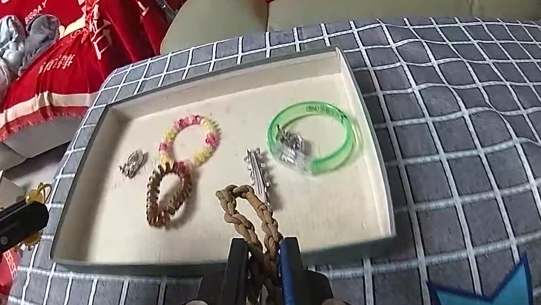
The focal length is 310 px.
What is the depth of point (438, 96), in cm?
26.1
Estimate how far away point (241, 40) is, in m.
0.412
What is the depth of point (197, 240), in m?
0.242
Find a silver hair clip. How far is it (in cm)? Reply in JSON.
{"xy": [137, 160], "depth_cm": 31.1}
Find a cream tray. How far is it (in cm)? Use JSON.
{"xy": [338, 214], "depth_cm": 22.5}
